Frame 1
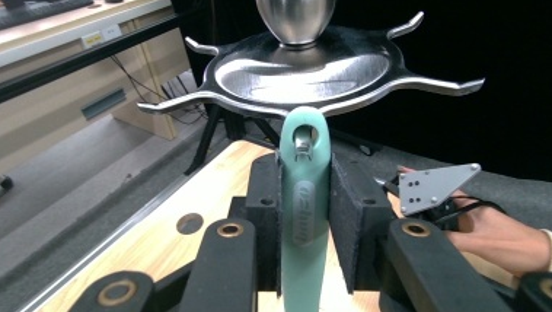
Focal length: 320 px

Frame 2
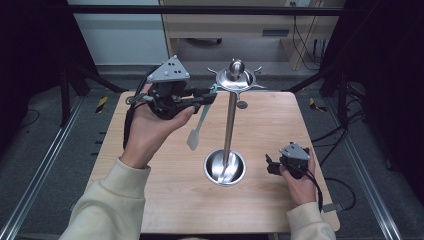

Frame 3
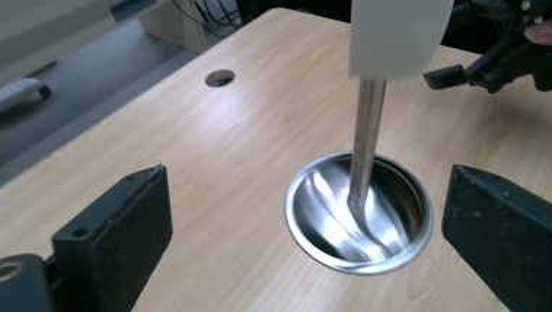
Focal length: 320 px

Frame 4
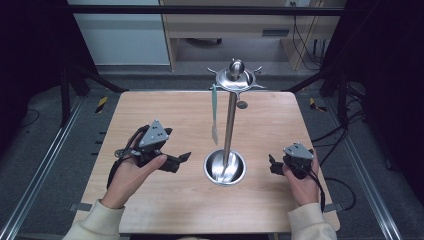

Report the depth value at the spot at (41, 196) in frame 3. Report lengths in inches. 15.2 in
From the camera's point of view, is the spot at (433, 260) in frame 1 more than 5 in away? nope
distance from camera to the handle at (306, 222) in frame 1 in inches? 4.5 in
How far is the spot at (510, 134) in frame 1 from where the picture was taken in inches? 50.0 in
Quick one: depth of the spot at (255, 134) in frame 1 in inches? 75.7 in
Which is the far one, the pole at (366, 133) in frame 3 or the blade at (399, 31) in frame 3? the pole
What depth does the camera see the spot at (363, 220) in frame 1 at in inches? 3.0 in
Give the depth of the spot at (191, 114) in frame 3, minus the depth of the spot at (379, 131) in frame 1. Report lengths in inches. -42.7 in
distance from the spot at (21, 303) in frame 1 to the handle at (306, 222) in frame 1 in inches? 56.6 in
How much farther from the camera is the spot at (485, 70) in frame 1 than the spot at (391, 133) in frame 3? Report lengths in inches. 30.5 in
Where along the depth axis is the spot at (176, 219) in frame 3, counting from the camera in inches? 13.4 in
